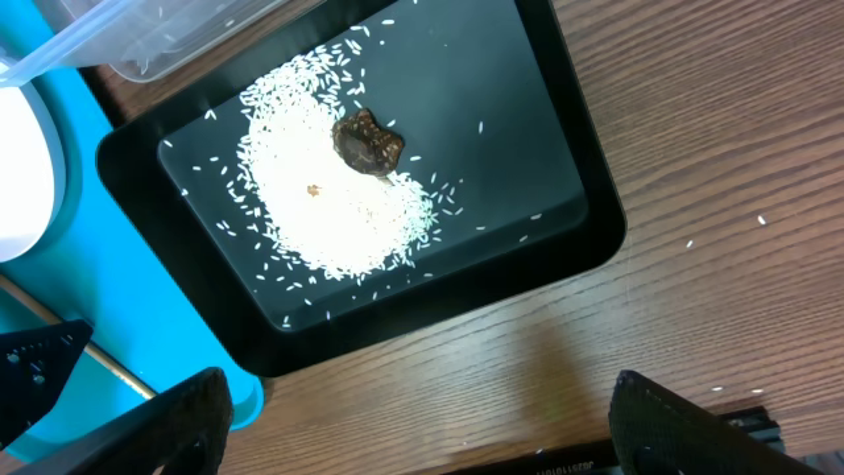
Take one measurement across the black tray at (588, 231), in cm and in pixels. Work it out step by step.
Physical size ≈ 27.3 cm
Edges: (147, 242), (581, 92)
Size in the image = √((581 − 147)² + (242 − 92)²) = 459 px
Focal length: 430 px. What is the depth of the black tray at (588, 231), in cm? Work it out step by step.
Distance from the camera = focal length × physical size / size in the image = 430 × 27.3 / 459 = 25.6 cm
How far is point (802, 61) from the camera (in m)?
0.227
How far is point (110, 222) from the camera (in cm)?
31.4
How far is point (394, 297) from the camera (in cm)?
30.8
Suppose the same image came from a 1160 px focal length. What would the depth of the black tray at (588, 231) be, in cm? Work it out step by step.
Distance from the camera = focal length × physical size / size in the image = 1160 × 27.3 / 459 = 69.0 cm
